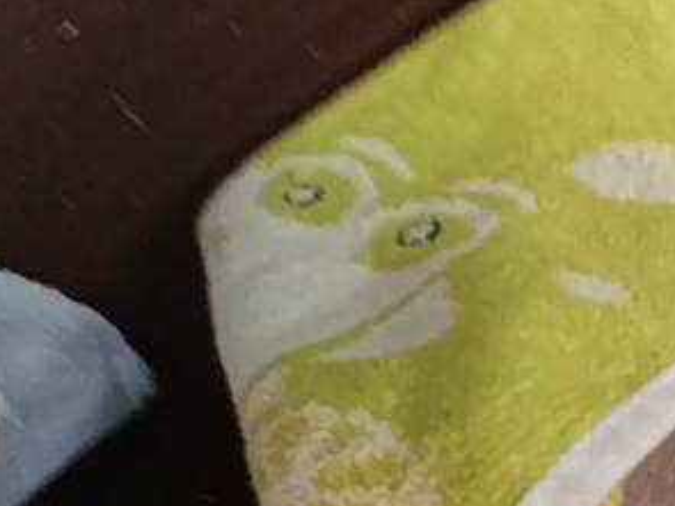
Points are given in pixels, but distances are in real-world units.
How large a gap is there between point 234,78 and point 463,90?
0.084 meters

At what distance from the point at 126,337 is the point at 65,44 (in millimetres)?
107

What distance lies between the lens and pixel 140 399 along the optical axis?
8.69 inches

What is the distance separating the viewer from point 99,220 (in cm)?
23.8

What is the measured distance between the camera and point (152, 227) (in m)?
0.237

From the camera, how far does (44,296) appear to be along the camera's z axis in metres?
0.223

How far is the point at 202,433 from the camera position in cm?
22.1

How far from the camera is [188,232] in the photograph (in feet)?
0.776

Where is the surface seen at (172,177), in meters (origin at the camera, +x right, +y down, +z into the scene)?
(-0.052, -0.024, 0.241)

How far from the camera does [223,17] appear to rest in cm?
25.5

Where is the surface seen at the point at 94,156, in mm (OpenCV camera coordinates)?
(-79, -32, 244)

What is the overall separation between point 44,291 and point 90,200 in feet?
0.111

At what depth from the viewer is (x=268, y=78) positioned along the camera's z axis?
249 mm

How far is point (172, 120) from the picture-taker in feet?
0.808

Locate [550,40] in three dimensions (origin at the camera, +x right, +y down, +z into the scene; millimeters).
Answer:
(57, -59, 200)
